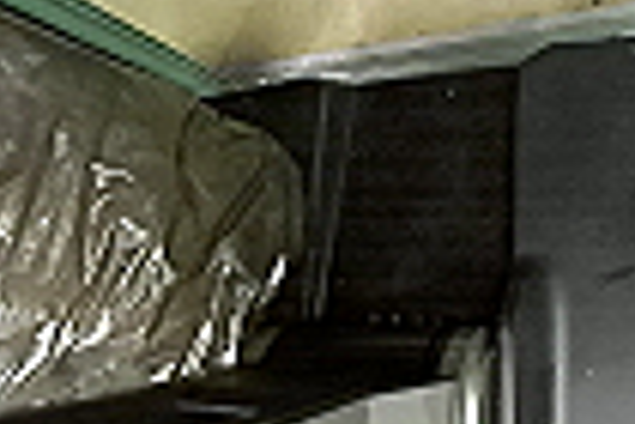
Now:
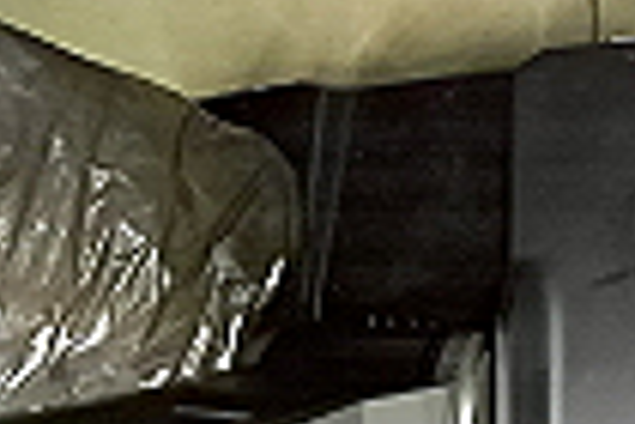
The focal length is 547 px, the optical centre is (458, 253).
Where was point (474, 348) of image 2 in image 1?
[480, 342]
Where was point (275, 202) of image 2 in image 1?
[278, 199]
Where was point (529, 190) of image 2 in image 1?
[533, 187]
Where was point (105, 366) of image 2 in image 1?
[110, 360]
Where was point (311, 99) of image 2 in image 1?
[315, 94]
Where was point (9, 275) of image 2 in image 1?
[14, 269]
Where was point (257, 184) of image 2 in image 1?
[260, 181]
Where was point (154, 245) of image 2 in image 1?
[159, 240]
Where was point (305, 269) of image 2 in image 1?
[309, 265]
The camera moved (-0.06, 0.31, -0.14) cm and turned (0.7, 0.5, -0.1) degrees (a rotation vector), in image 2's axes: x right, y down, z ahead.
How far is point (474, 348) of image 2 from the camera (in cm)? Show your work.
In image 1: (480, 342)
Lens distortion: small
Without the rotation = (480, 342) rotated by (-0.7, -0.5, 0.1) degrees = (475, 349)
Disparity in x = 475 - 474 = 1 px, too small to triangulate
Depth by eye ≈ 36.1 cm
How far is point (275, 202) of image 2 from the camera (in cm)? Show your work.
In image 1: (278, 199)
Lens distortion: small
Without the rotation = (278, 199) rotated by (-0.7, -0.5, 0.1) degrees = (273, 205)
Disparity in y = 205 - 202 = 3 px, too small to triangulate
Depth by eye ≈ 46.1 cm
